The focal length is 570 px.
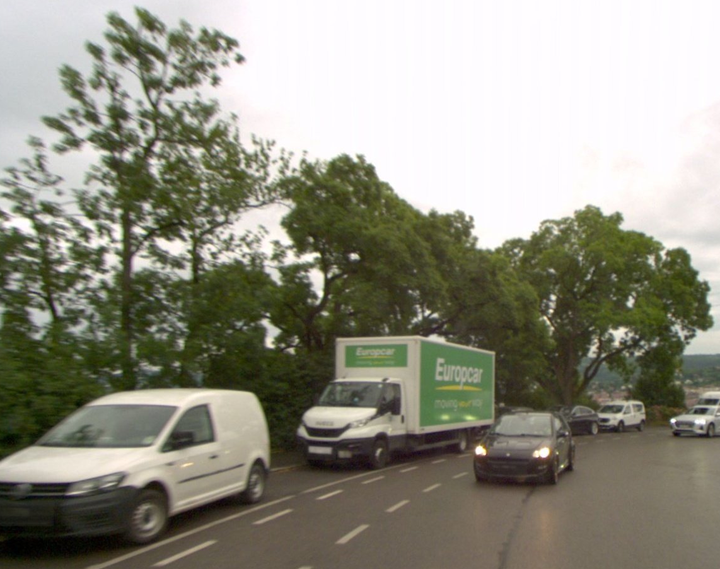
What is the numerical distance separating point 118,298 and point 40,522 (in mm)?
12290

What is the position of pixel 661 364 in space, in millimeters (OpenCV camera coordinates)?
(22108, 5459, 38637)

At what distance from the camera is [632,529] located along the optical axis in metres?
7.39

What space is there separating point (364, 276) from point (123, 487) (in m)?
12.6

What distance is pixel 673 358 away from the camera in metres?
34.0

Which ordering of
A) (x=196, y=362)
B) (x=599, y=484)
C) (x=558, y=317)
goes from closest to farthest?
1. (x=599, y=484)
2. (x=196, y=362)
3. (x=558, y=317)

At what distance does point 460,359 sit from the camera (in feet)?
55.8

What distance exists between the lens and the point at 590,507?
30.1 feet

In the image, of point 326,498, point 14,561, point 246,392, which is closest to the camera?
point 14,561

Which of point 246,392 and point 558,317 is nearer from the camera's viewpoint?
point 246,392

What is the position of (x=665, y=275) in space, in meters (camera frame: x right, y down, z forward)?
(17.51, -0.67, 31.05)

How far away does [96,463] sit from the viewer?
22.1ft

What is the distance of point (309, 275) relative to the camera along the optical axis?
74.5ft

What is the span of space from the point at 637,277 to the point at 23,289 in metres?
30.9

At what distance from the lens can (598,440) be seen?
27.2 meters

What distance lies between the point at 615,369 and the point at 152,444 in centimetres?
4110

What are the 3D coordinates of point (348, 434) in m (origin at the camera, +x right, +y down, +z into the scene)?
(-0.19, 3.37, 12.78)

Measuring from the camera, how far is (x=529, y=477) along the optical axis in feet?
35.2

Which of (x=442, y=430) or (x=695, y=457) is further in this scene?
(x=695, y=457)

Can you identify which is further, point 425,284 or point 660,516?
point 425,284

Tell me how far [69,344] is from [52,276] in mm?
5136

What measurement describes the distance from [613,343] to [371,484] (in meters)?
21.5

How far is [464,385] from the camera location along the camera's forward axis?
1715cm
